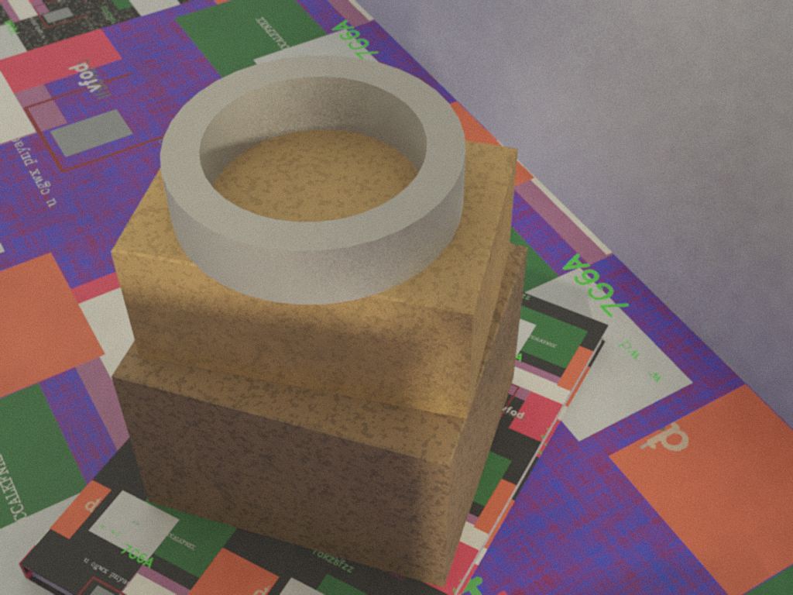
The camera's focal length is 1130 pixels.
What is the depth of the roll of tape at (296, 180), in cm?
36.8
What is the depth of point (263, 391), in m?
0.409
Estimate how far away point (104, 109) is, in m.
0.682
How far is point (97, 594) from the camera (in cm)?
44.8
